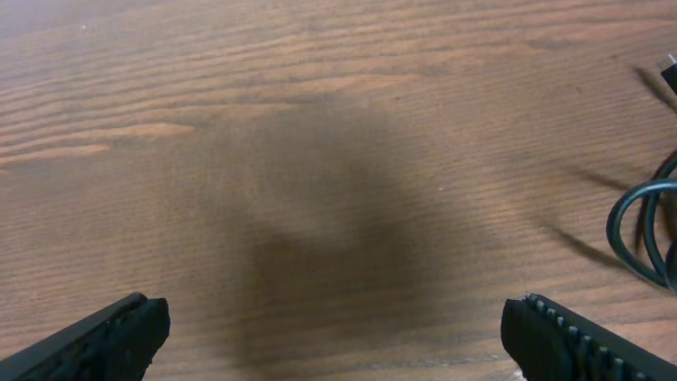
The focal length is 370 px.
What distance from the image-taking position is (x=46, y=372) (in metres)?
0.06

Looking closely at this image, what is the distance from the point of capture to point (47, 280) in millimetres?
215

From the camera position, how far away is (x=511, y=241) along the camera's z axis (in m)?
0.20

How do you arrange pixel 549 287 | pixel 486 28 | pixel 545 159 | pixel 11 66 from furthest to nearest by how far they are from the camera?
pixel 11 66, pixel 486 28, pixel 545 159, pixel 549 287

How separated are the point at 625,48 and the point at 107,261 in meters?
0.36

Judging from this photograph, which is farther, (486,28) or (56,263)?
(486,28)

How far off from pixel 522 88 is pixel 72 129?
315 millimetres

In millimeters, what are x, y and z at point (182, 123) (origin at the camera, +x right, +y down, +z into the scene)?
(-109, -47, 254)

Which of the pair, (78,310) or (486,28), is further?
(486,28)

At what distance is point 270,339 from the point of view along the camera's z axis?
0.622 ft

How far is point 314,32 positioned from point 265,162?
0.12 metres

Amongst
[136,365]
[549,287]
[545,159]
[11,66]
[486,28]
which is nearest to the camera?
[136,365]

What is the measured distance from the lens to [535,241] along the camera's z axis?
197 mm

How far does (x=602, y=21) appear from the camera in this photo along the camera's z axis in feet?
0.83

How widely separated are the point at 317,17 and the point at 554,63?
6.86 inches

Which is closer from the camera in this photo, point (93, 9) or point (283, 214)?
point (283, 214)

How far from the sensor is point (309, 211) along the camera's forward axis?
21.6 cm

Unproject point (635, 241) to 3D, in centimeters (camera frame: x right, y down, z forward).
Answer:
(15.7, 2.7, 19.1)

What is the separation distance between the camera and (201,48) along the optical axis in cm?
28.2

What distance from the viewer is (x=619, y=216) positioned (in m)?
0.14

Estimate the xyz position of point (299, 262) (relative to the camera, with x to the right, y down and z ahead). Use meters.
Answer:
(-0.022, 0.040, 0.205)

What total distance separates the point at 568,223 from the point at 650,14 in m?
0.18

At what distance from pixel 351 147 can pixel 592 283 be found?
0.15m
